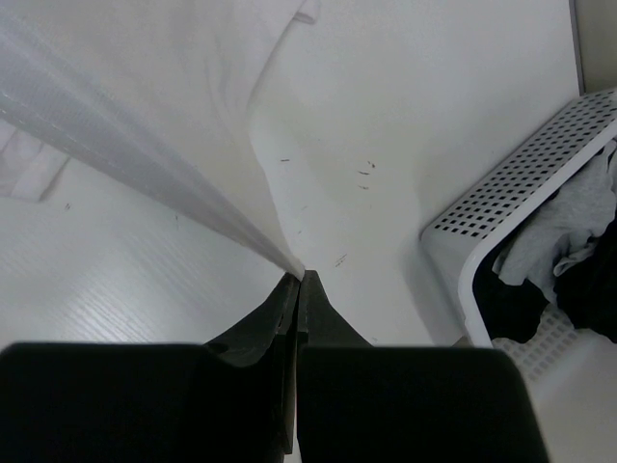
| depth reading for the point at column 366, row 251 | 38.6 cm |
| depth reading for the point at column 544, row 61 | 41.1 cm |
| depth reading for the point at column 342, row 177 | 34.5 cm |
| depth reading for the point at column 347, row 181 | 34.9 cm |
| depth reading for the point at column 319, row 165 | 33.1 cm |
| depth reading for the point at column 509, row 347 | 47.4 cm |
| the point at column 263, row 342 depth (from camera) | 7.7 cm |
